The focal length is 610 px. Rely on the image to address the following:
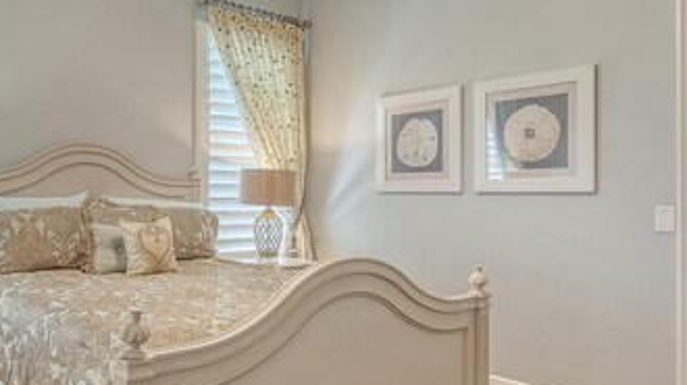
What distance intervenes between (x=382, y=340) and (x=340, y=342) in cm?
22

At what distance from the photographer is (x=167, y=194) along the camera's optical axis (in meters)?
3.86

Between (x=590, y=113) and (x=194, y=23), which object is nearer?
(x=590, y=113)

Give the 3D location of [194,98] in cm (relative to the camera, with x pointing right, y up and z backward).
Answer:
(-104, 65, -411)

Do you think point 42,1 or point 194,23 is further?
point 194,23

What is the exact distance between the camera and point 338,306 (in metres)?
1.99

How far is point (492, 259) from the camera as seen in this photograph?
372 centimetres

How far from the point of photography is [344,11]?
14.9ft

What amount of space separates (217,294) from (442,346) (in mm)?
909

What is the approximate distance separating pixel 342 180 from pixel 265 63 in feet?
3.38

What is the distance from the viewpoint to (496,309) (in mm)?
3718

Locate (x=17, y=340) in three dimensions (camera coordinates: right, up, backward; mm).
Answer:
(-1187, -539, -2043)

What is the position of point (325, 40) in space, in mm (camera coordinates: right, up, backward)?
(-161, 1152, -4666)

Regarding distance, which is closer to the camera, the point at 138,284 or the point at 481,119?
the point at 138,284

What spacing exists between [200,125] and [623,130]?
252cm

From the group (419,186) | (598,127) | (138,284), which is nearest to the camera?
(138,284)

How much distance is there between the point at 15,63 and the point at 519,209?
2.97 m

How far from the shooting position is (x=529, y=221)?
3571 mm

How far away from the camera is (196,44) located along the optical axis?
4108 mm

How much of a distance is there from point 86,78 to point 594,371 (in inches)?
129

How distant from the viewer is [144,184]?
12.3 feet

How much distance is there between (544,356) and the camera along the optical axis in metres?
3.51

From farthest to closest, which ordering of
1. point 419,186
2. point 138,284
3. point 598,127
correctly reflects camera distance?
point 419,186 → point 598,127 → point 138,284
